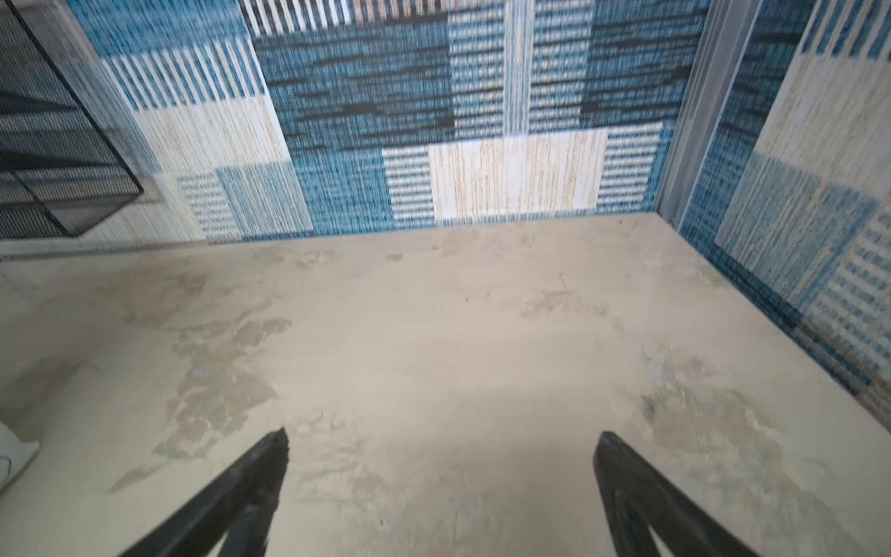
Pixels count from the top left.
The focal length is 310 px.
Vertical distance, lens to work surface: 227 millimeters.
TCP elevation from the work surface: 131 millimeters.
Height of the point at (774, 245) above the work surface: 24 millimeters.
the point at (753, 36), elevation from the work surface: 191 millimeters.
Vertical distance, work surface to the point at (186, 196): 62 millimeters.
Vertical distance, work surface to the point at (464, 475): 0 millimeters.
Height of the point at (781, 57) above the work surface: 175 millimeters.
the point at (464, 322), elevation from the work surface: 0 millimeters.
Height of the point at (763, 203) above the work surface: 53 millimeters.
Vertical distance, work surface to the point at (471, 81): 173 millimeters.
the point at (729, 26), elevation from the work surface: 201 millimeters.
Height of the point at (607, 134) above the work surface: 96 millimeters.
